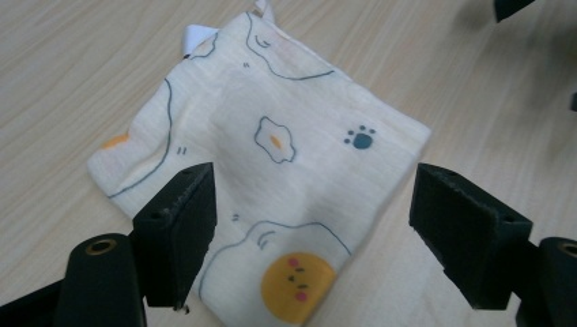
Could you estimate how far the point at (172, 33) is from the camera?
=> ~0.218 m
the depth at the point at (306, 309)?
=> ~0.139 m
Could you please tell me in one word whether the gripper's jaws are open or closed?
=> Open.
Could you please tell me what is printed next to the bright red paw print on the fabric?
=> The paw print is actually dark blue-green rather than bright red, and a small egg-like shape with an orange centre is printed near it.
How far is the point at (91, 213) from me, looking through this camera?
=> ~0.164 m
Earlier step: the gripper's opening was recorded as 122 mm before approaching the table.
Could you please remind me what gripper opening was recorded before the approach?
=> The recorded gripper opening was 122 mm.
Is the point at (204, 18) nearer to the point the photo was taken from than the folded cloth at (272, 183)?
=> no
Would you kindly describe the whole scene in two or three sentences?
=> A pale cloth printed with cartoon designs, including a paw print and a yellow-orange round face, lies on a light wood-grain surface. Two black gripper fingers reach in from the lower left and lower right. Part of another dark object and a soft shadow can be seen near the upper right.
